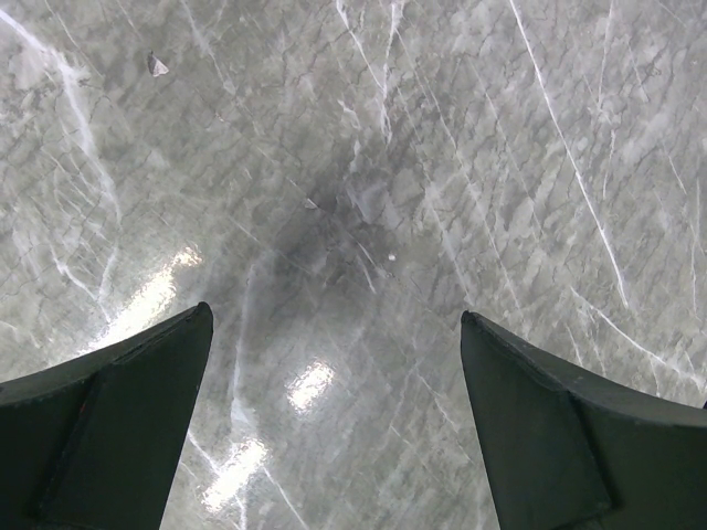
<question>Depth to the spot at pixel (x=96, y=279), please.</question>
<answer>8.5 in</answer>
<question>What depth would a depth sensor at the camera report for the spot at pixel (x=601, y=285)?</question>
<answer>11.4 in</answer>
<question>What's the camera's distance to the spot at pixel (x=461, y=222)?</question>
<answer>10.4 in</answer>
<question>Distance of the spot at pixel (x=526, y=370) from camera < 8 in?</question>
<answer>yes</answer>
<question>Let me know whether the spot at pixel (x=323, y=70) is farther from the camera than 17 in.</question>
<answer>no</answer>
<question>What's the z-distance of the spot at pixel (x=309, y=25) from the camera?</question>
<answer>9.4 in</answer>
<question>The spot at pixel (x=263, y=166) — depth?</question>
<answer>9.2 in</answer>
